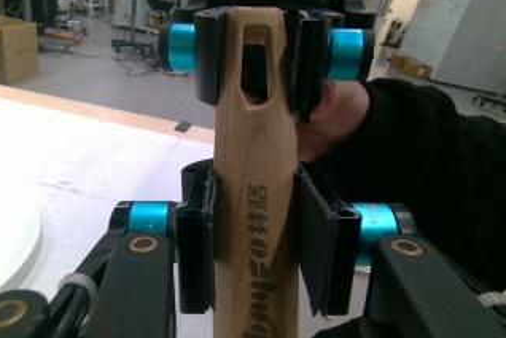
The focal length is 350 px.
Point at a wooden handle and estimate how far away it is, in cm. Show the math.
Location: (255, 142)
Endpoints: (218, 186), (291, 186)
Apparent size = 291 - 218 = 73 px
Physical size ~ 1.8 cm
Distance from the camera = focal length * physical size / apparent size = 350 * 1.8 / 73 = 8.6 cm
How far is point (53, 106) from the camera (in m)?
0.57
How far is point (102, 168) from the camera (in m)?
0.42
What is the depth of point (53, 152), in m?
0.43
